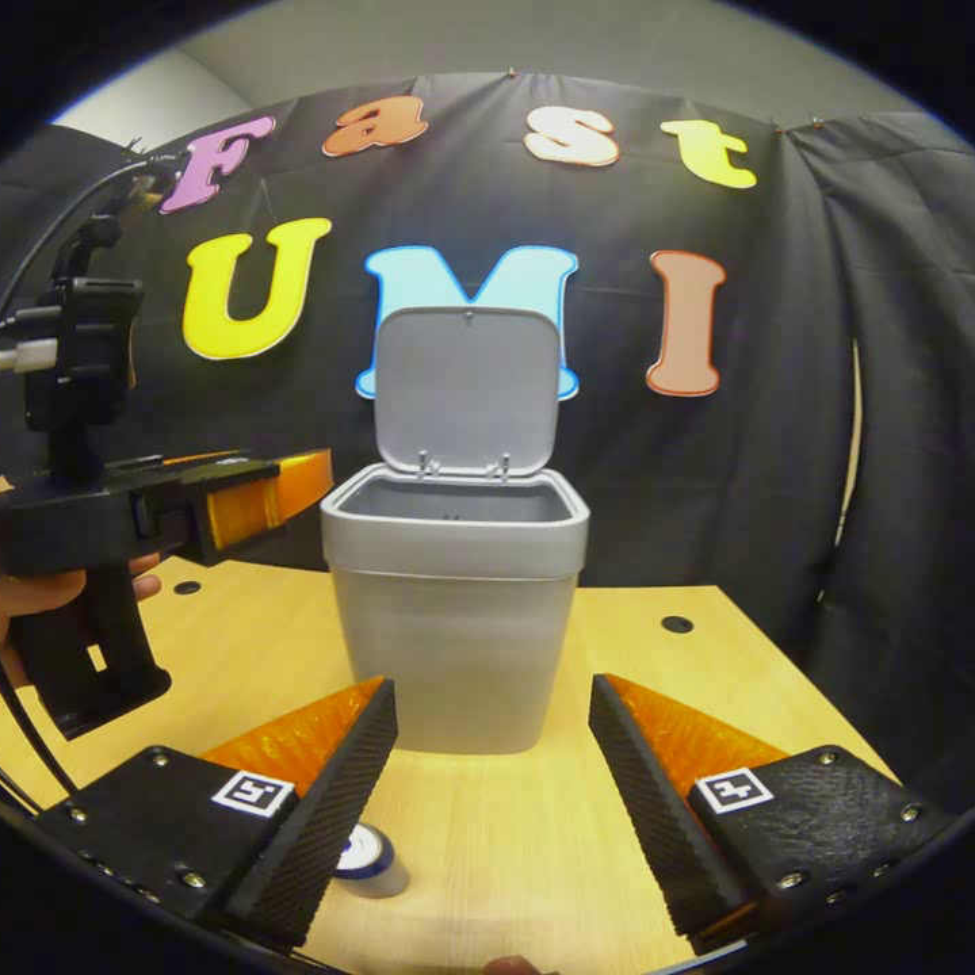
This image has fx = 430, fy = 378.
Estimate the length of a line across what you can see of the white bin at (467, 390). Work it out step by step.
True size ~ 18.4 cm
Edges: (322, 530), (587, 530)
Size in pixels = 587 - 322 = 265 px
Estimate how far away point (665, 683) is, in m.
0.474
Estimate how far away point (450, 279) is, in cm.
59.7
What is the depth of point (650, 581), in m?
0.784
